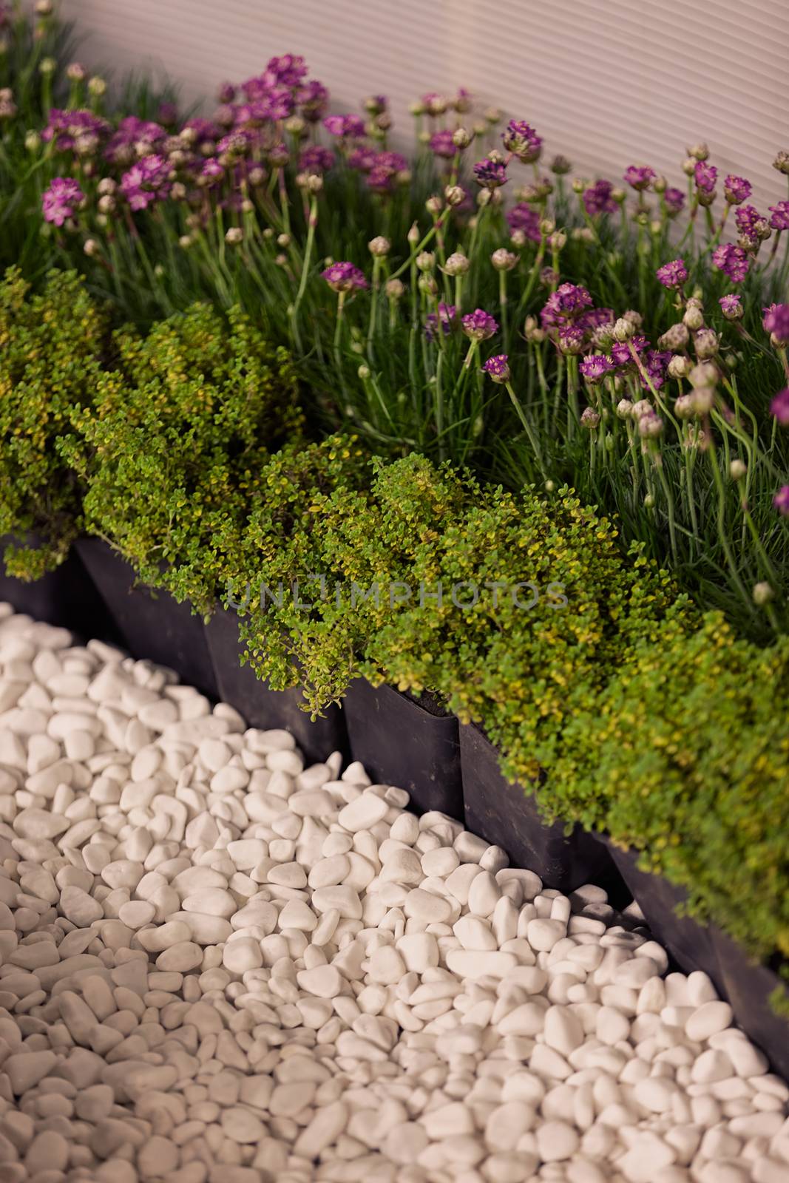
> how far away is the green groundcover plant at (x=181, y=443) from the camera in this shot
82.6 centimetres
> Find the distance between the black plastic container at (x=526, y=825) and the camera.
74.9 centimetres
> Less than 100 centimetres from the camera: is that where the spot at pixel (x=277, y=938) is? Reply YES or NO.
YES
> For the log: distance between the green groundcover plant at (x=181, y=443) and the black plastic container at (x=526, y=825)?
25.2 centimetres
> the camera and the spot at pixel (x=266, y=785) less than 100 centimetres apart? Reply YES or NO.
YES
> please estimate depth for the spot at pixel (x=725, y=901)
64.1 centimetres
> What's the depth to the spot at pixel (x=668, y=771)?
66.6 centimetres
> How much distance lies between the spot at pixel (x=266, y=785) and the spot at pixel (x=277, y=938), point to point?
10.4 centimetres
